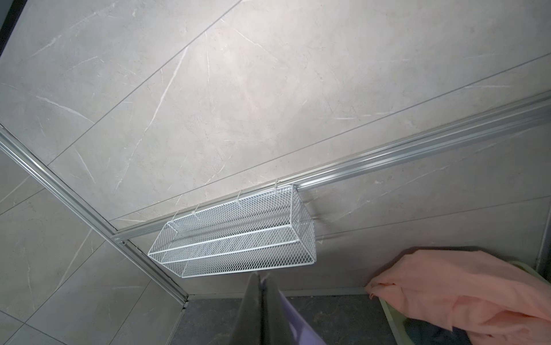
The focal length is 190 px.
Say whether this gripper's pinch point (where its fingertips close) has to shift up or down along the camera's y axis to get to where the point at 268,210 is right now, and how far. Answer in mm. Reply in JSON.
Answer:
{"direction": "down", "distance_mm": 37}

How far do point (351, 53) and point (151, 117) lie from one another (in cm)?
41.4

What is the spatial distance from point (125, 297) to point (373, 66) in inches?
41.04

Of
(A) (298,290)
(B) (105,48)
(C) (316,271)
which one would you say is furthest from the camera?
(A) (298,290)

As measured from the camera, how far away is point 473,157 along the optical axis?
346mm

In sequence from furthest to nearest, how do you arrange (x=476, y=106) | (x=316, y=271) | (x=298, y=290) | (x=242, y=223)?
(x=298, y=290)
(x=316, y=271)
(x=242, y=223)
(x=476, y=106)

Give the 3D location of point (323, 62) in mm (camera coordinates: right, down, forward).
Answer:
(97, -166, 310)

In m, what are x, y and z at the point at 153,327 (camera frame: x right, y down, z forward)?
(-0.463, 0.610, 0.817)

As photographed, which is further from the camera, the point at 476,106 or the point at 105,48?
the point at 105,48

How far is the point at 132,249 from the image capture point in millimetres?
799

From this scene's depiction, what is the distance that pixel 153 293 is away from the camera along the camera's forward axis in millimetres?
849

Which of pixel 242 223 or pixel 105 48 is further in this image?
pixel 242 223

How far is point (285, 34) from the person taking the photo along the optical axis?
29.9 centimetres

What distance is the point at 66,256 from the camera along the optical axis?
642mm

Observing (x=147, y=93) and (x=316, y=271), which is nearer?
(x=147, y=93)

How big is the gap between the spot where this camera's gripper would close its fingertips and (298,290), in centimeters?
68.9

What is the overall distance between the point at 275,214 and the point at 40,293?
0.740 metres

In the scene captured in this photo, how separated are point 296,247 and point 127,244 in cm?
72.4

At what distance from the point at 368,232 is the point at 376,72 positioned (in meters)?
0.356

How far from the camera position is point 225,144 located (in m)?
0.433

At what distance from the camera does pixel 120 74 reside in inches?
15.42

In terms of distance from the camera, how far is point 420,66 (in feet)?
0.945

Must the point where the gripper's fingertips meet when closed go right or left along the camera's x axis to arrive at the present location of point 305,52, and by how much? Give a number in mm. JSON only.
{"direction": "right", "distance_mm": 68}

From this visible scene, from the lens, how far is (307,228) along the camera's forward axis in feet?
1.394

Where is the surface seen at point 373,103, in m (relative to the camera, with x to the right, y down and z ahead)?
(0.187, -0.111, 0.329)

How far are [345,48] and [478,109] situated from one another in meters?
0.229

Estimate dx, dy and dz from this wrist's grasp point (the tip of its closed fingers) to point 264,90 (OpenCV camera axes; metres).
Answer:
(0.002, -0.190, 0.259)
